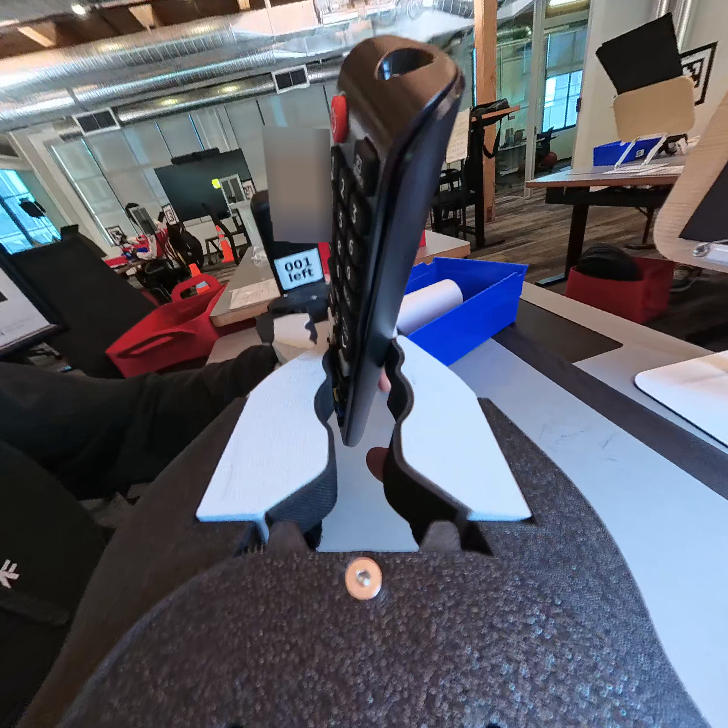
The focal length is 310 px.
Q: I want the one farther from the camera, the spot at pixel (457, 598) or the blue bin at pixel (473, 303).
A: The blue bin at pixel (473, 303)
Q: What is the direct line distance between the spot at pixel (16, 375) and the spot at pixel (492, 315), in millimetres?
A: 622 mm
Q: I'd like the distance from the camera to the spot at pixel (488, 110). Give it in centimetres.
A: 274.5 cm
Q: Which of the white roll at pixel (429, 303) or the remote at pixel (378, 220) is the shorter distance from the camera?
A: The remote
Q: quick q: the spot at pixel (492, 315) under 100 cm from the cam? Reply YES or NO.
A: YES
